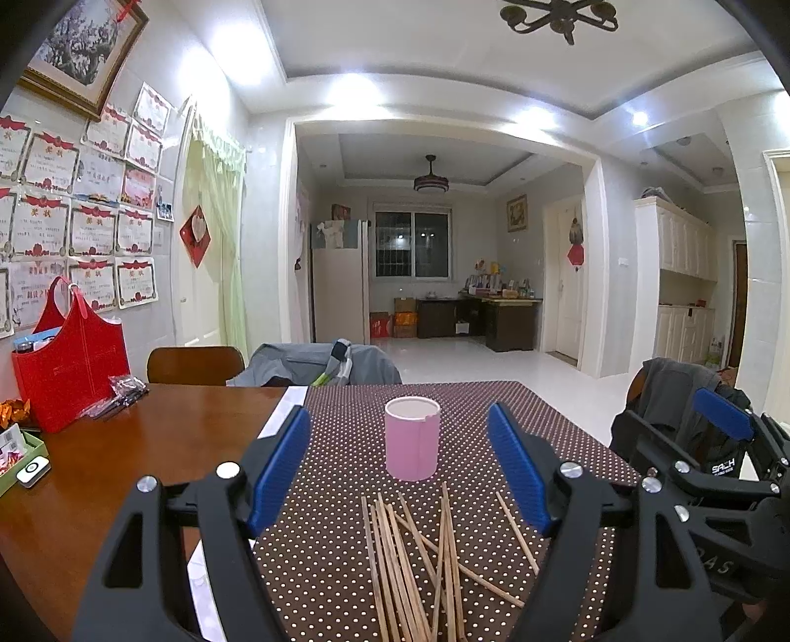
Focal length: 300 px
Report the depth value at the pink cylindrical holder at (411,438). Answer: 39.5 cm.
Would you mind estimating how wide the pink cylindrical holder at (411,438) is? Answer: 7.7 cm.
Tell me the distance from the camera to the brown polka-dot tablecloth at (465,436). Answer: 53.4 cm.
